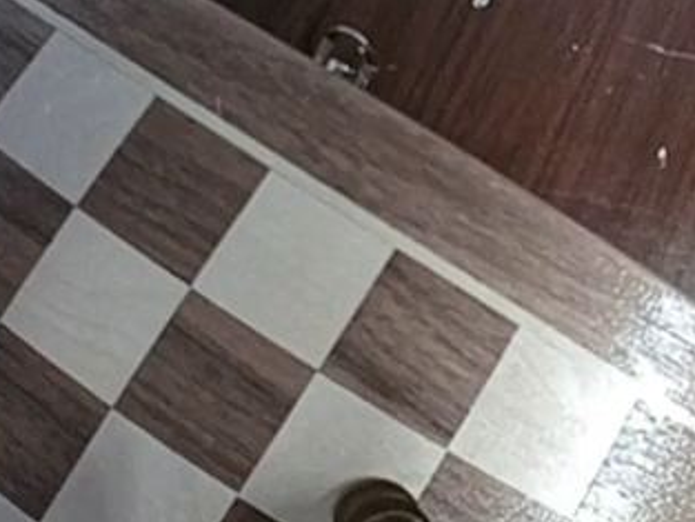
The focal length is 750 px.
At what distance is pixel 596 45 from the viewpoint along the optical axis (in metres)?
0.189

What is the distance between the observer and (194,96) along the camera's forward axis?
15.7 centimetres

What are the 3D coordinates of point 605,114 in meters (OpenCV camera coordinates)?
(0.068, -0.038, 0.186)

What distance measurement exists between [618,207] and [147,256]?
0.115 meters

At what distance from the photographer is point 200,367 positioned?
0.147 metres

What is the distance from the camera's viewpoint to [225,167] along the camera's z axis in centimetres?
15.5

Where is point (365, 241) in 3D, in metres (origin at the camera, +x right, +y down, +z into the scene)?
(0.004, -0.004, 0.153)

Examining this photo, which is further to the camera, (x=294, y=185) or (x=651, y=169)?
(x=651, y=169)

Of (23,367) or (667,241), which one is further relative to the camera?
(667,241)

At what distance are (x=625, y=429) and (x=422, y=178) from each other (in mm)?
69

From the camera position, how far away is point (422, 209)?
0.155m

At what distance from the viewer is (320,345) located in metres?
0.149

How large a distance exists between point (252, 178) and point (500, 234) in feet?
0.175

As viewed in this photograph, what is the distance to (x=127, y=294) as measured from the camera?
0.489 ft

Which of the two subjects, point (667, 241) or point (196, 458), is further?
point (667, 241)

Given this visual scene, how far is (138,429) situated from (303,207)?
0.186ft

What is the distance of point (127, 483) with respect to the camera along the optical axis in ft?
0.468

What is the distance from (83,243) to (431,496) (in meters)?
0.088

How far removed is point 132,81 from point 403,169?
62 mm

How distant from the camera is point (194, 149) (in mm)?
155

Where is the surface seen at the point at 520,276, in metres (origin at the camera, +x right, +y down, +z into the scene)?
(0.036, 0.003, 0.154)
